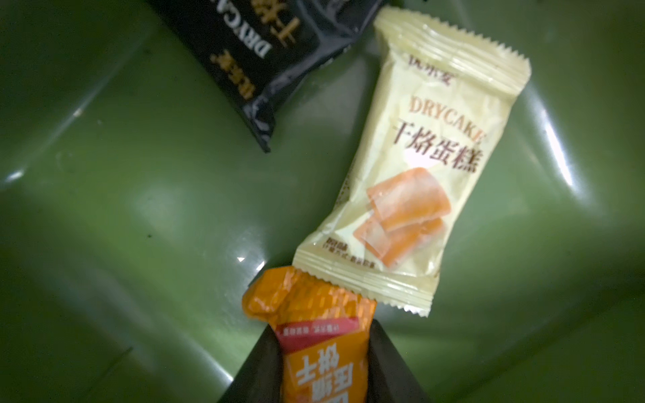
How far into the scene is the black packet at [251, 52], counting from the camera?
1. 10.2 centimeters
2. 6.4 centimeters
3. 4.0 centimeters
2. 6.4 centimeters
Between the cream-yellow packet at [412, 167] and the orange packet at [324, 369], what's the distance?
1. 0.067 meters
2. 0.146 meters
1. 0.067 meters
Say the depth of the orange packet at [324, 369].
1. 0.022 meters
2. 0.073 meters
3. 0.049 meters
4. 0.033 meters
2. 0.073 meters
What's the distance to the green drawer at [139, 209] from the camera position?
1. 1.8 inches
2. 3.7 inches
2. 3.7 inches
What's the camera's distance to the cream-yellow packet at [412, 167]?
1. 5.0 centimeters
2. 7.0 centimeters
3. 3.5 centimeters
2. 7.0 centimeters
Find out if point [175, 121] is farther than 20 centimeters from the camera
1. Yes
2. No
2. No
